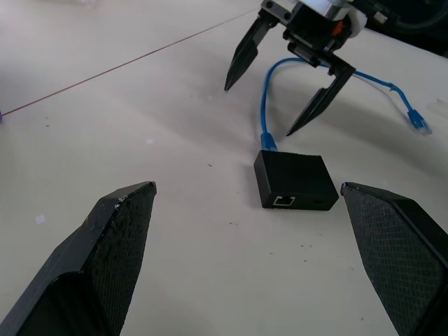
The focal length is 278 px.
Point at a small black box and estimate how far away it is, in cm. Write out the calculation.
Location: (294, 180)
Edge pixels: (256, 178), (332, 182)
Size in pixels = √((332 - 256)² + (182 - 178)²) = 76 px
Physical size ≈ 5.9 cm
Depth = focal length · physical size / size in pixels = 278 · 5.9 / 76 = 21.6 cm
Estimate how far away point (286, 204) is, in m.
0.204
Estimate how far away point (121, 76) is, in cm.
29.0
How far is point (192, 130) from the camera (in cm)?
25.1
